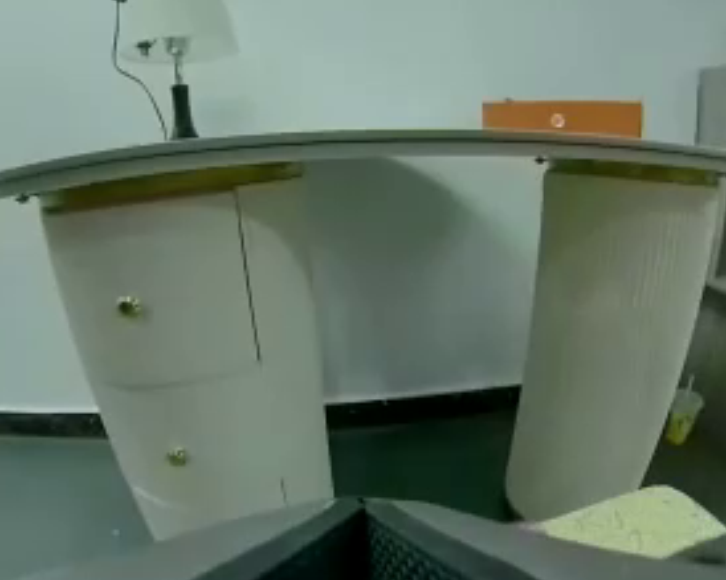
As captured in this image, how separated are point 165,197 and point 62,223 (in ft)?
0.46

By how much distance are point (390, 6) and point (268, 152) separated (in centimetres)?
69.2

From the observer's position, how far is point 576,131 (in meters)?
0.53

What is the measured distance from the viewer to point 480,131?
0.39 meters

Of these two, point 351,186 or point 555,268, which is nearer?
point 555,268

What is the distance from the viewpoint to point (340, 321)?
1015 millimetres

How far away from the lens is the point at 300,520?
0.305 feet

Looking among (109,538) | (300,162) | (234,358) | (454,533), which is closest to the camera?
(454,533)

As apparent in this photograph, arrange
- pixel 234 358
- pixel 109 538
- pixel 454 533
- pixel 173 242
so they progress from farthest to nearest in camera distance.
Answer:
pixel 109 538 → pixel 234 358 → pixel 173 242 → pixel 454 533

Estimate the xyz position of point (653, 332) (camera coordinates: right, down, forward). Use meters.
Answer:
(0.433, 0.060, 0.522)

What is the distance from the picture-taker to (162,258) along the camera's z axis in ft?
1.38

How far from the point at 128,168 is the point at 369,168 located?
63.5cm

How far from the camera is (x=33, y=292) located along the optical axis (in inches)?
35.74

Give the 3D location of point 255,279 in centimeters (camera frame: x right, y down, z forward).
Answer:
(-13.3, -1.4, 48.7)

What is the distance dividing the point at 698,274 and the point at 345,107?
2.489 feet

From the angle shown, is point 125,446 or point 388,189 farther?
point 388,189

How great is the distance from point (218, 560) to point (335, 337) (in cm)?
95.8

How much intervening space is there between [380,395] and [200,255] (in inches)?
30.54

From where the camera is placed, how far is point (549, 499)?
0.68 metres

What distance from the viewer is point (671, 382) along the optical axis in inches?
22.33

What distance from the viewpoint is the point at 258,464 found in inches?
21.75

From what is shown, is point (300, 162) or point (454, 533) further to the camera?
point (300, 162)

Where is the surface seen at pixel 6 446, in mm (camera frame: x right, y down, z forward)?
(-1158, 496, 986)
